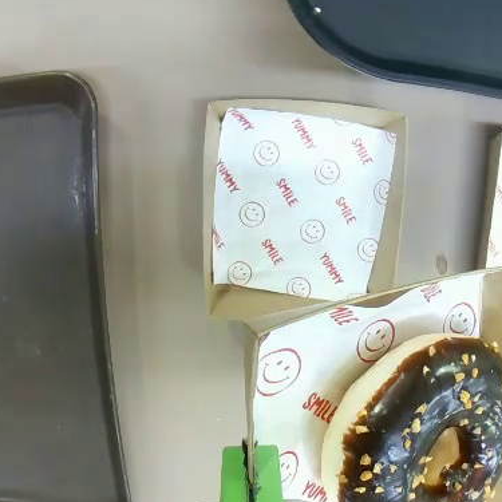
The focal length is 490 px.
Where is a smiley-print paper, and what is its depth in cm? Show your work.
Position in the image: (304, 181)
Edge pixels: (289, 294), (311, 117)
Size in the image = √((311 − 289)² + (294 − 117)²) = 178 px
Real size ≈ 13.0 cm
Distance = focal length × real size ÷ size in the image = 490 × 13.0 ÷ 178 = 35.8 cm
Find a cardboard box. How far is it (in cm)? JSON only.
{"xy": [230, 301], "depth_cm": 34.8}
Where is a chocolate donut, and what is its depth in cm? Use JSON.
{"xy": [441, 387], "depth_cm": 15.5}
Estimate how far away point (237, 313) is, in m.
0.342
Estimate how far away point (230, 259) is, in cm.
34.8
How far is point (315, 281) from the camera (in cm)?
35.8
